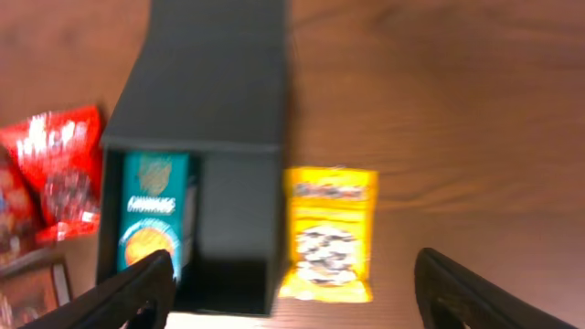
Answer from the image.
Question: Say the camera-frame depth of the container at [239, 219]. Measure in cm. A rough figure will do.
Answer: It's about 40 centimetres away.

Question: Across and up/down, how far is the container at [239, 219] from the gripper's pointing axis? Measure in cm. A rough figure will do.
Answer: The alignment correction needed for the container at [239, 219] in the gripper's own frame is 7 centimetres to the left and 16 centimetres down.

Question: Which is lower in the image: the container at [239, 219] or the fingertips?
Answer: In the image, the fingertips appear lower than the container at [239, 219].

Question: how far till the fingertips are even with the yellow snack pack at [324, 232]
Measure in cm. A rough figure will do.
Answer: That'd be 23 centimetres.

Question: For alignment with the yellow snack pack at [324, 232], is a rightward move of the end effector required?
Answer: yes

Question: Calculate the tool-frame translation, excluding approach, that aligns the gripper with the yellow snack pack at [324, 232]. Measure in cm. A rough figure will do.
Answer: Move 4 centimetres to the right and 16 centimetres down.

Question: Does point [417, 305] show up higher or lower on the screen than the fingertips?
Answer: In the image, point [417, 305] appears lower than the fingertips.

